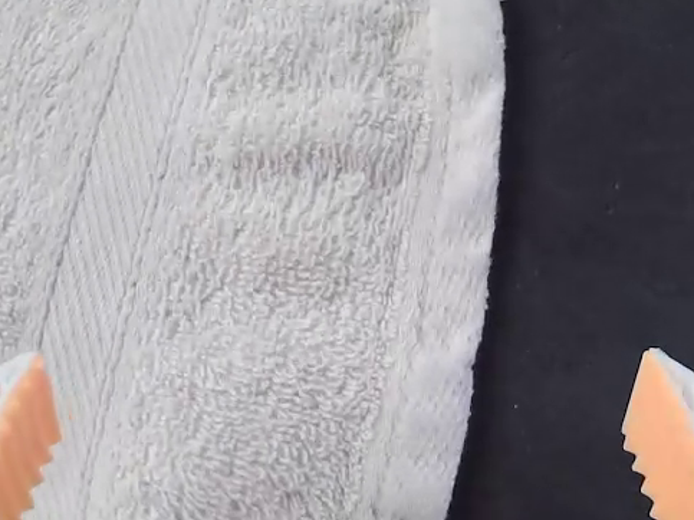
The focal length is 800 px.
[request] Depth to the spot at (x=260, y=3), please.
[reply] approx. 17.5 centimetres
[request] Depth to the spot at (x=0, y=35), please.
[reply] approx. 17.5 centimetres
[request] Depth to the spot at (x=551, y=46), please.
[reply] approx. 17.3 centimetres
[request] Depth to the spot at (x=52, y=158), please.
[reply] approx. 16.5 centimetres
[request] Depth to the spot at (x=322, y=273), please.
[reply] approx. 15.7 centimetres
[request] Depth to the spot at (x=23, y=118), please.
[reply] approx. 16.8 centimetres
